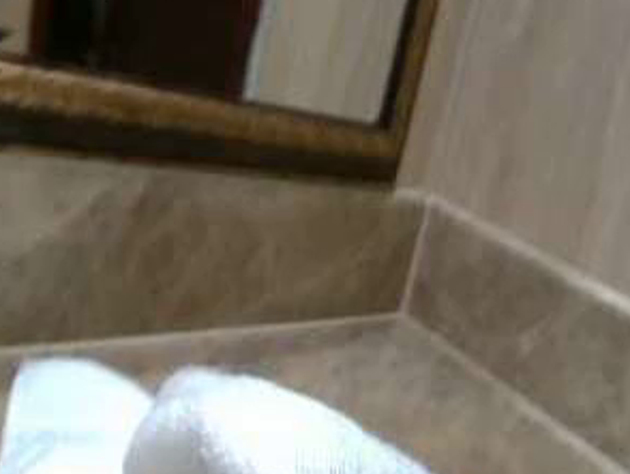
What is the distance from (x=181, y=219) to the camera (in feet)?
1.952

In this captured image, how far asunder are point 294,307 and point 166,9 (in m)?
0.639

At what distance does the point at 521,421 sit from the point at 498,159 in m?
0.224

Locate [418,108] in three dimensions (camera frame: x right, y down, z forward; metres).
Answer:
(0.116, -0.109, 0.817)

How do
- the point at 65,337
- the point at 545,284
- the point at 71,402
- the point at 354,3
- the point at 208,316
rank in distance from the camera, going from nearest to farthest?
the point at 71,402 < the point at 65,337 < the point at 208,316 < the point at 545,284 < the point at 354,3

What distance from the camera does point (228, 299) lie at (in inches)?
25.79

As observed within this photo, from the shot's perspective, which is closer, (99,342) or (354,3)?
(99,342)

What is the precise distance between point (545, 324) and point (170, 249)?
40.7 centimetres

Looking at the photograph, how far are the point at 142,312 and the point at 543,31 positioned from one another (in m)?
0.494

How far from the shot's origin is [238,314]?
0.669 metres

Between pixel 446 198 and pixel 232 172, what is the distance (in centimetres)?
32.9

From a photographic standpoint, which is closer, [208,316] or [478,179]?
[208,316]

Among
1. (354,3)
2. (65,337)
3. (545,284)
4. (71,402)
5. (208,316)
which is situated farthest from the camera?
(354,3)

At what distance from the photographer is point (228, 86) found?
105.6 cm

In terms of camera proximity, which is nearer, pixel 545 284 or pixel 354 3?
pixel 545 284

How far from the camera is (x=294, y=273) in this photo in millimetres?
711

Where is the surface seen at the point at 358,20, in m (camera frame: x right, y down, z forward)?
(0.054, -0.208, 0.917)

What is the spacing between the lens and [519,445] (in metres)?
0.684

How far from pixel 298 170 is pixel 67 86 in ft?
0.843

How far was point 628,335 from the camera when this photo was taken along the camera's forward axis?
0.710m

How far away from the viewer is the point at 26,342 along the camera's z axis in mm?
512

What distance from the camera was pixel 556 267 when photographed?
0.768 m

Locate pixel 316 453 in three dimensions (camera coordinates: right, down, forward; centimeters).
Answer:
(0.0, 4.2, 17.9)
